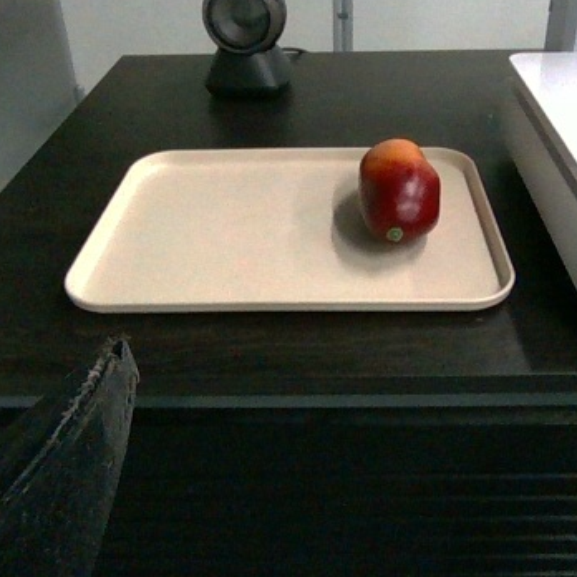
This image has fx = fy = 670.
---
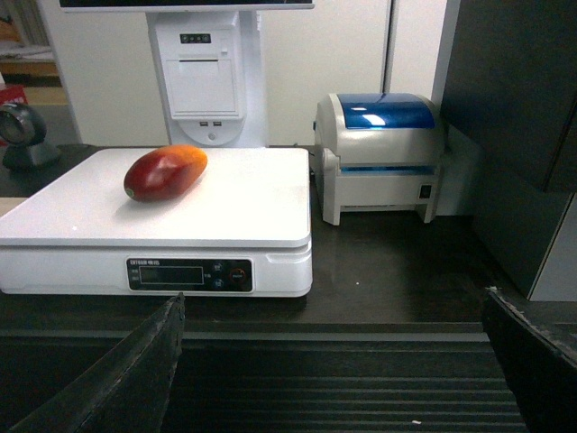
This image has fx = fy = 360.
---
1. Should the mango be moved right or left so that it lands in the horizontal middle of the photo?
right
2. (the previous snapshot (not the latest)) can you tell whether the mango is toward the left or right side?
right
